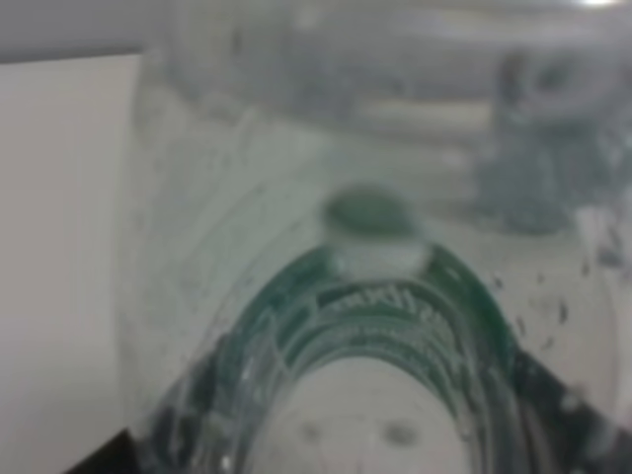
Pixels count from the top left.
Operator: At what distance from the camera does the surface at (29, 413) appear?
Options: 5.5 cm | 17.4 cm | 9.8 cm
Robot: 17.4 cm
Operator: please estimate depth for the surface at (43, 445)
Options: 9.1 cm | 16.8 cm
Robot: 16.8 cm
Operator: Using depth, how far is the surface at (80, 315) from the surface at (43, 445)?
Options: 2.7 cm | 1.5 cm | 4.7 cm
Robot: 4.7 cm
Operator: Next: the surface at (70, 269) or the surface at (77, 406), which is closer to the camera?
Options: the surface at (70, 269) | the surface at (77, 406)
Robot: the surface at (77, 406)
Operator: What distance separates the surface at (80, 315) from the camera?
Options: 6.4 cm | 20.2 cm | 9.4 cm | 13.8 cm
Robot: 20.2 cm
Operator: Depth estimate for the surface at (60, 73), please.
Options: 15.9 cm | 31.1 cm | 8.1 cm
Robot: 31.1 cm
